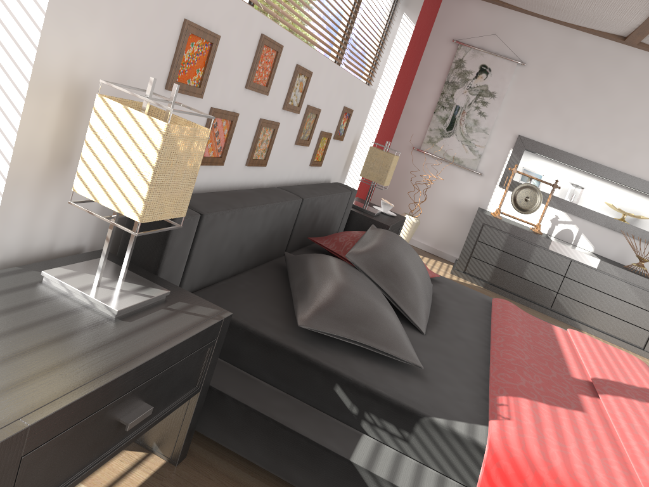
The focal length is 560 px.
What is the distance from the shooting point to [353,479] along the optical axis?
1.43 metres

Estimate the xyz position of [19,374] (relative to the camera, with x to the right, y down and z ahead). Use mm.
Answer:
(-490, 210, 904)

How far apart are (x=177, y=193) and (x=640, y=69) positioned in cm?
501

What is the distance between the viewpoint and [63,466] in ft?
3.13

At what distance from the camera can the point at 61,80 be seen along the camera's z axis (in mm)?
1202

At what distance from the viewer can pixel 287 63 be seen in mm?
2265

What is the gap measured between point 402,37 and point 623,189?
2.55 metres

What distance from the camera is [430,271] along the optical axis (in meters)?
3.05

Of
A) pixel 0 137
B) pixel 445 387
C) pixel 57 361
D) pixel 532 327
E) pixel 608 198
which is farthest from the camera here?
pixel 608 198

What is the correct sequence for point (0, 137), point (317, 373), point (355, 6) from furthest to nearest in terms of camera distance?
point (355, 6), point (317, 373), point (0, 137)

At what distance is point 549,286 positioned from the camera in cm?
481

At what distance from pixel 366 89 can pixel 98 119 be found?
263 centimetres

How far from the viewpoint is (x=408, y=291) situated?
2.23m

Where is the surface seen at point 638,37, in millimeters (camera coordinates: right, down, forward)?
(2479, -1628, 4436)

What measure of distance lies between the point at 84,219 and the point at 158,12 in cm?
56

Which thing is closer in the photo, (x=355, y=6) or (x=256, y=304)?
(x=256, y=304)

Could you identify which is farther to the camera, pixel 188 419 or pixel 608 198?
pixel 608 198

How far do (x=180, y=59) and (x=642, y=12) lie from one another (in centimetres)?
366

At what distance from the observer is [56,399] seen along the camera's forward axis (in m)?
0.88

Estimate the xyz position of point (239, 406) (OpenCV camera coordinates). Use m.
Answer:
(-0.23, 0.44, 1.51)

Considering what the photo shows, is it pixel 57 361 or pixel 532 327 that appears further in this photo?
pixel 532 327

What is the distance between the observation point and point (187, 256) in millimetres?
1668

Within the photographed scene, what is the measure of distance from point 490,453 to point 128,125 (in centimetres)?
119
